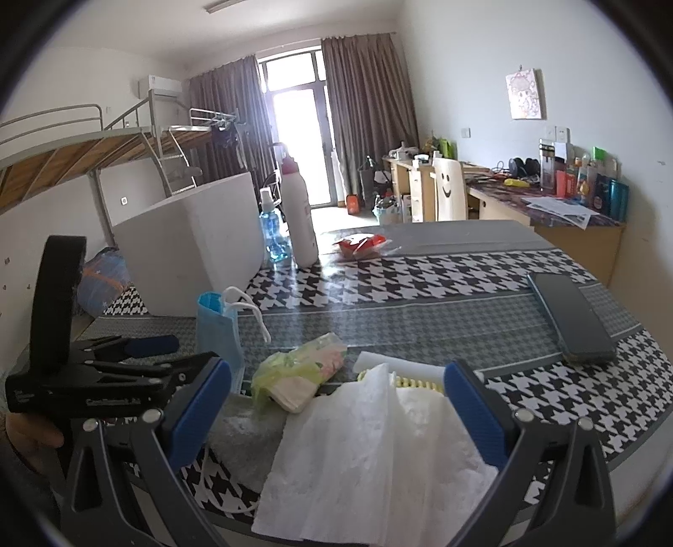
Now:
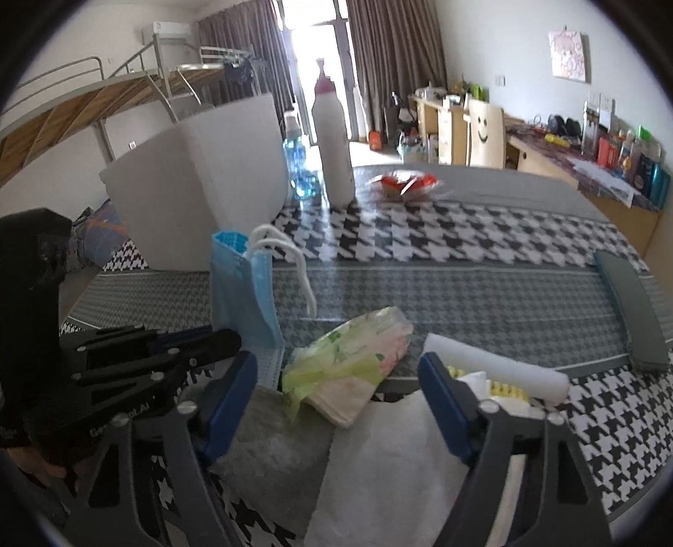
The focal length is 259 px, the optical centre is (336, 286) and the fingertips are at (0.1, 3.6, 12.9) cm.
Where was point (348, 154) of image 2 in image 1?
[311, 223]
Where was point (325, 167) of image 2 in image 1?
[292, 235]
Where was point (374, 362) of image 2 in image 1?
[315, 368]
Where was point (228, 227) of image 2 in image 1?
[217, 284]
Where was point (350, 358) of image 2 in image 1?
[297, 364]
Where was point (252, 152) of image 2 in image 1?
[235, 223]
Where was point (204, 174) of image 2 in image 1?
[200, 240]
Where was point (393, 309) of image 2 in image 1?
[331, 335]
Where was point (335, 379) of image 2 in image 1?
[286, 377]
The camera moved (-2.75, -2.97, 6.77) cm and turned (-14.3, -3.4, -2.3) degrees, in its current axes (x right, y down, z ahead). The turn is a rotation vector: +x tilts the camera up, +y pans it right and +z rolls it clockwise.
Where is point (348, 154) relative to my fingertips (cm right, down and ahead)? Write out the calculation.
Match in image 1: (311, 223)
Lens distortion: too large to triangulate
Depth ~ 28.0 cm
Right of the camera ~ 1.4 cm
Down from the camera ~ -15.8 cm
Offset = (right, down, depth) - fingertips = (1.4, -15.8, 28.0) - (0.1, 3.6, 12.9) = (1.3, -19.4, 15.1) cm
Between the fingers? no
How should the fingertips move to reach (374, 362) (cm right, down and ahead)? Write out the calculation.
Match in image 1: (315, 368)
Lens distortion: small
Corrected for the turn = (315, 368) rotated by (14.3, 3.4, 2.3) degrees = (329, 300)
Parallax in y = 300 - 362 = -62 px
Pixels from centre = 300 - 286 = 14 px
Depth = (focal length * move down - pixels from centre * move ahead) / parallax = (259 * (-2.97) - 14 * 6.77) / (-62) = (-769.23 - 94.78) / (-62) = -864.01 / (-62) = 13.9 cm
Right of the camera = (x - centre x) * depth / focal length = (374 - 336) * 13.9 / 259 = 2.0 cm
Down from the camera = (y - centre y) * depth / focal length = (362 - 286) * 13.9 / 259 = 4.1 cm
Offset = (right, down, depth) - fingertips = (2.0, 4.1, 13.9) - (0.1, 3.6, 12.9) = (1.9, 0.5, 1.0) cm
Between the fingers? maybe
